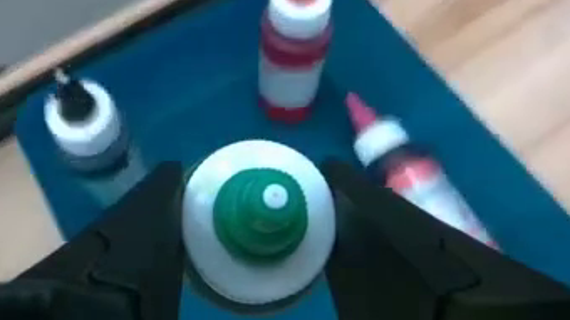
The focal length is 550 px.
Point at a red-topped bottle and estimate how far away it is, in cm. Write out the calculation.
Position in the image: (295, 25)
Endpoints: (261, 30), (331, 35)
Apparent size = √((331 − 261)² + (35 − 30)²) = 70 px
Real size ≈ 3.3 cm
Distance = focal length × real size ÷ apparent size = 550 × 3.3 ÷ 70 = 25.9 cm
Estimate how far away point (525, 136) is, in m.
0.308
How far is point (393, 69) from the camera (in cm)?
28.0
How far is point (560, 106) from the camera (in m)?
0.317
